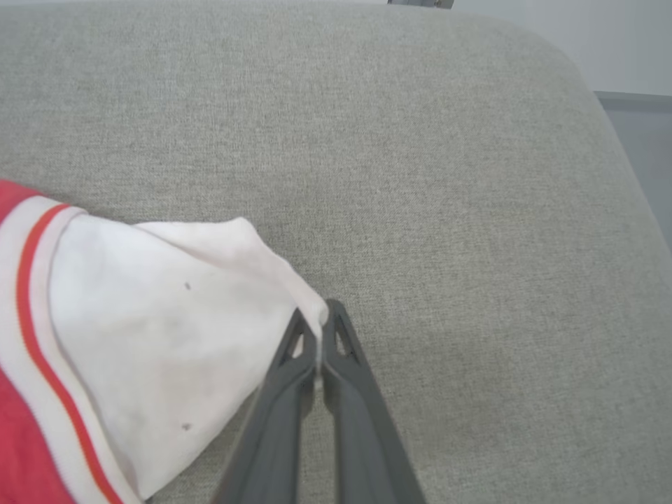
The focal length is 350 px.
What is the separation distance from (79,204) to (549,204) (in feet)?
0.860

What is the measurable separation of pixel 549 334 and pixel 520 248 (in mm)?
48

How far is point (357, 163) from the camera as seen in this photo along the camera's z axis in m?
0.196

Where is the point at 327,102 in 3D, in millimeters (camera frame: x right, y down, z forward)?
(-6, -91, 209)

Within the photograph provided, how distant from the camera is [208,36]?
213mm

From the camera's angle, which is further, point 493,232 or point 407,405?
point 493,232

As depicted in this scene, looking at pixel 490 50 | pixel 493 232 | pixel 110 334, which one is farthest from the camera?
pixel 490 50

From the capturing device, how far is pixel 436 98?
23.2 centimetres

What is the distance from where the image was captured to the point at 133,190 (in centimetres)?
16.3

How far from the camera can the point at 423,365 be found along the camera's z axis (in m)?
0.162

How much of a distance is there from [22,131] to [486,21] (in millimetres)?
337

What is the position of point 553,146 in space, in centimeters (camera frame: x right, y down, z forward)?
(14.7, -7.1, 24.2)

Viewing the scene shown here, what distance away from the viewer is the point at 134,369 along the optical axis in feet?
0.363

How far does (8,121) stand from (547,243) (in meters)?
0.308

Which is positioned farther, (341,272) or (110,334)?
(341,272)

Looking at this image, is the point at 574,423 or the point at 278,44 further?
the point at 278,44

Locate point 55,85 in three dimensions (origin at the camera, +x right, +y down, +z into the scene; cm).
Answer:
(-16.0, -9.5, 18.0)

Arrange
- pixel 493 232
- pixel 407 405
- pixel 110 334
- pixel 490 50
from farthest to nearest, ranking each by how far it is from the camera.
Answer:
pixel 490 50
pixel 493 232
pixel 407 405
pixel 110 334

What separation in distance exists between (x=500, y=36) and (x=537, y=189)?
0.148 metres

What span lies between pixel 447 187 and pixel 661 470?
180mm

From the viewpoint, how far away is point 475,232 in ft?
0.645

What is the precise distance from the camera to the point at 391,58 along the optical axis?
0.238 meters

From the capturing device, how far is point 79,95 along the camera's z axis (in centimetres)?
18.0
